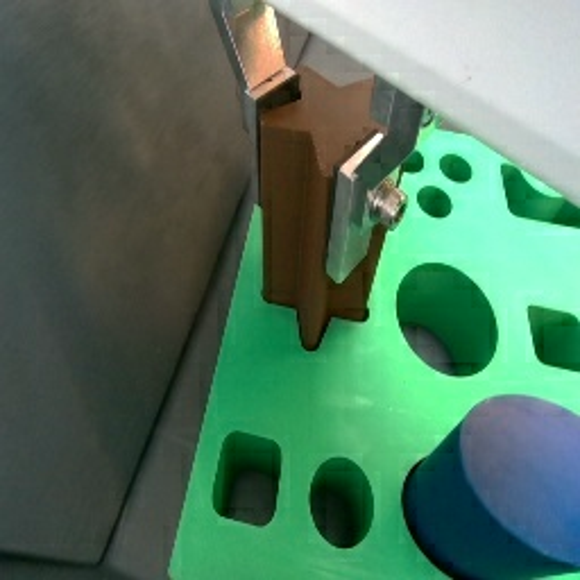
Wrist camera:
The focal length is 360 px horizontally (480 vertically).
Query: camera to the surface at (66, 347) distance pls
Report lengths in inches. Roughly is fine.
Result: Maybe 7 in.
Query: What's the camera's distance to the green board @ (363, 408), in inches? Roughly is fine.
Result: Estimated at 6 in.
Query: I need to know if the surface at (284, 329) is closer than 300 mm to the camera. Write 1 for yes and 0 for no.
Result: 1
